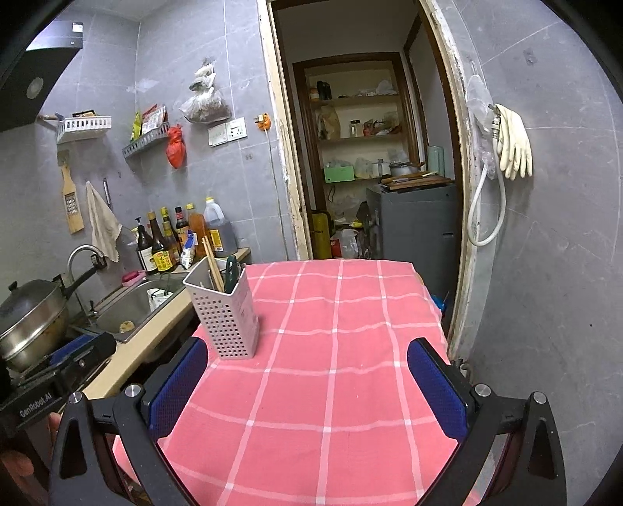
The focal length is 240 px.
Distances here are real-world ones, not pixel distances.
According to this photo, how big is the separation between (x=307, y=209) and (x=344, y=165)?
1087 mm

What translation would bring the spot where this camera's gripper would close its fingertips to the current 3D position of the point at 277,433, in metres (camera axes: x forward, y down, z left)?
(0.130, 0.174, 0.041)

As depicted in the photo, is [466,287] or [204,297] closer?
[204,297]

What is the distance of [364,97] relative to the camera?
161.5cm

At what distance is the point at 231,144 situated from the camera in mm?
819

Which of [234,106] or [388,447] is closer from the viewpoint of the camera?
[388,447]

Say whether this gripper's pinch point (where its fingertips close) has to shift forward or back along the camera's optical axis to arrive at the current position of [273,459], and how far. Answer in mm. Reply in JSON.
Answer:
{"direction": "forward", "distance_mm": 94}

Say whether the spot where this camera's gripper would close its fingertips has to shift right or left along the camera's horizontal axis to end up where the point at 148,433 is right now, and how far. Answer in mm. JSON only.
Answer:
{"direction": "left", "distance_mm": 47}

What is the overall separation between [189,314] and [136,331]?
18.0 cm

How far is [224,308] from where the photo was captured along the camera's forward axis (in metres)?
0.353

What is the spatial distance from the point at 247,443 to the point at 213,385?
0.419 ft

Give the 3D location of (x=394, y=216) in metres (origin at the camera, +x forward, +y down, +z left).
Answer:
(1.171, -0.290, -0.453)

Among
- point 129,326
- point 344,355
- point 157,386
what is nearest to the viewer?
point 157,386

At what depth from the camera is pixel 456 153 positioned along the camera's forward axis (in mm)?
751

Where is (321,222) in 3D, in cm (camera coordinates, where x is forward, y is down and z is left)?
(178.3, -37.0, -9.9)

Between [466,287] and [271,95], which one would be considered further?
[466,287]

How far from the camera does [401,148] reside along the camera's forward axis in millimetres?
1827

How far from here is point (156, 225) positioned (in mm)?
824

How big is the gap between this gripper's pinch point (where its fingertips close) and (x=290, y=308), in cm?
40.2

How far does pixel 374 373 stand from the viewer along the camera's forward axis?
0.328 meters

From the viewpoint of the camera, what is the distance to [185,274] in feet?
2.668

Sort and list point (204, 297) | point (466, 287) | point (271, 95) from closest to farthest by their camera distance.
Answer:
1. point (204, 297)
2. point (271, 95)
3. point (466, 287)

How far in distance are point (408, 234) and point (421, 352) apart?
1236 millimetres

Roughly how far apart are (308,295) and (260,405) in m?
0.295

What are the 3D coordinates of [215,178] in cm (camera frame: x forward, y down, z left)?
(89.1, -38.9, 38.6)

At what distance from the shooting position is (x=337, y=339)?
1.363 ft

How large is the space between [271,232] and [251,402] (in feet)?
2.428
